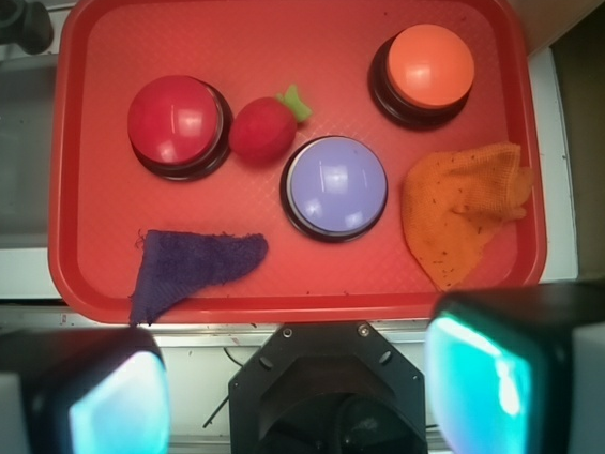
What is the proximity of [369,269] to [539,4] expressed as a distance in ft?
0.91

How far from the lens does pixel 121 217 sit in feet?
0.97

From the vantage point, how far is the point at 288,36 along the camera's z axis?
0.31m

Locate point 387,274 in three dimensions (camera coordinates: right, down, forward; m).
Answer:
(0.071, 0.040, 0.299)

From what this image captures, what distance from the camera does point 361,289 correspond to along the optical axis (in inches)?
11.73

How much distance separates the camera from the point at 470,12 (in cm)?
32.2

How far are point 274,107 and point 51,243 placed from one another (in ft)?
0.69

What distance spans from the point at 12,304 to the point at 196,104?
0.802ft

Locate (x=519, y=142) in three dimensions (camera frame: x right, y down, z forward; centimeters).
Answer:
(19.2, -7.4, 30.4)

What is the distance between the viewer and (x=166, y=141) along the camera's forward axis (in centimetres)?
26.6

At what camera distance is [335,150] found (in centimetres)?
26.9

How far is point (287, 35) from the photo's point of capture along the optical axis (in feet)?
1.02

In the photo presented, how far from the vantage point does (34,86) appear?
0.31m

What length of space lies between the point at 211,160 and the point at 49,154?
15.5 cm

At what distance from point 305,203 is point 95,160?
189 mm

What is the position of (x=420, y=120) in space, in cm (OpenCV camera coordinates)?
(10.0, -9.1, 29.8)

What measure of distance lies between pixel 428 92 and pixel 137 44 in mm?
259

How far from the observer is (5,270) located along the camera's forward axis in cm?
29.6
